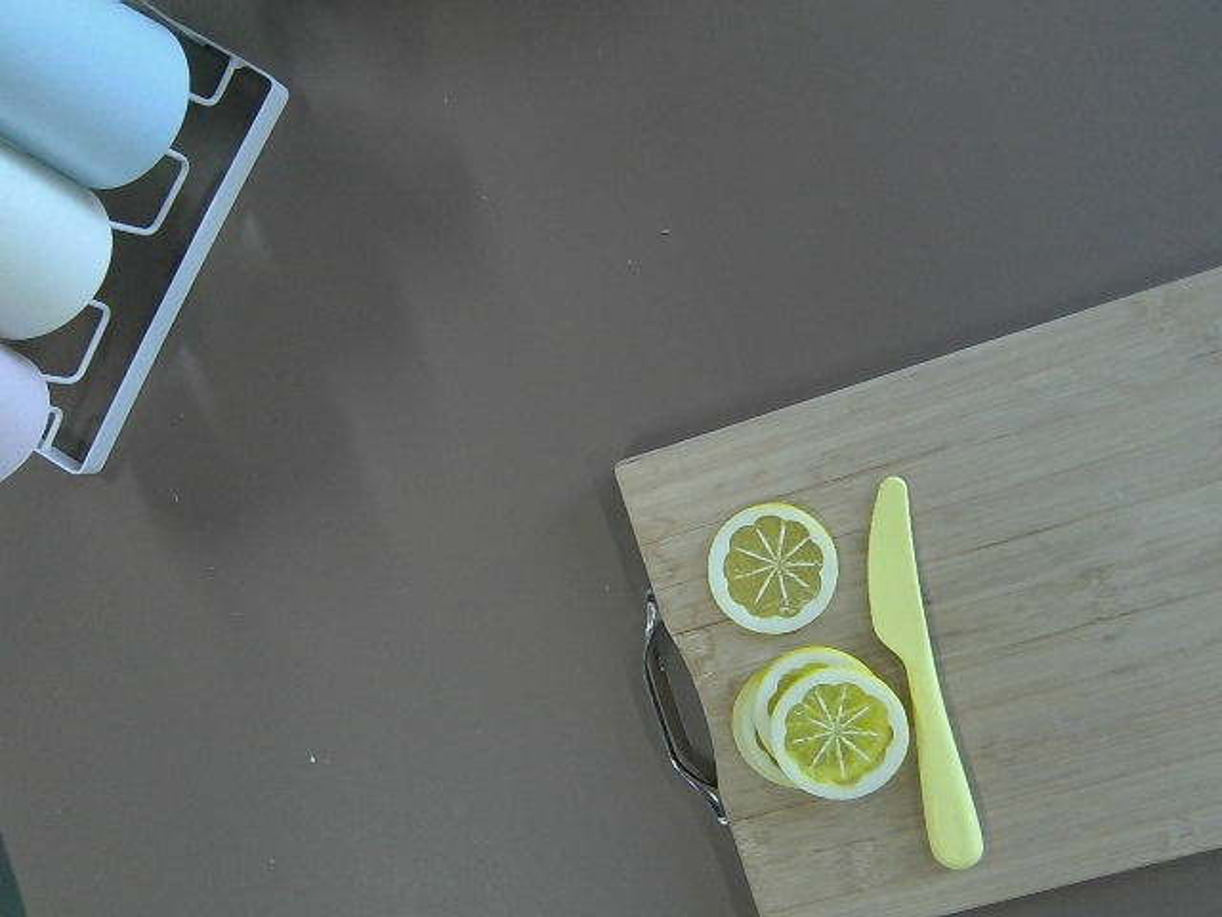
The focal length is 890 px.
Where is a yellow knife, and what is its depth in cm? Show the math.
Pixel: (898, 610)
Opposite edges: (876, 494), (957, 868)
Size in pixels = sqrt((957 - 876)^2 + (868 - 494)^2) = 383 px
Real size: about 16.7 cm
Distance = focal length * real size / size in pixels = 890 * 16.7 / 383 = 38.8 cm
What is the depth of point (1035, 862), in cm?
39.1
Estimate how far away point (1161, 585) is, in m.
0.382
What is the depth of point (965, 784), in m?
0.390
